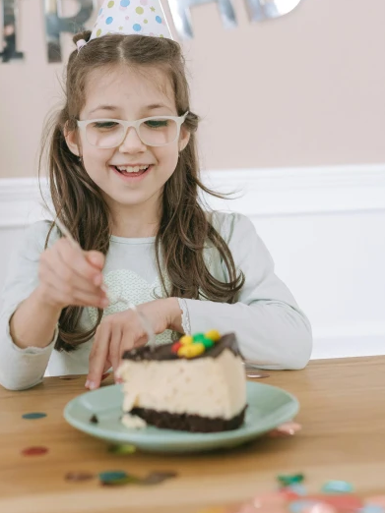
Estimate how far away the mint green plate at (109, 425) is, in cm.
78.8
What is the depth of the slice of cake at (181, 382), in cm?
78.0
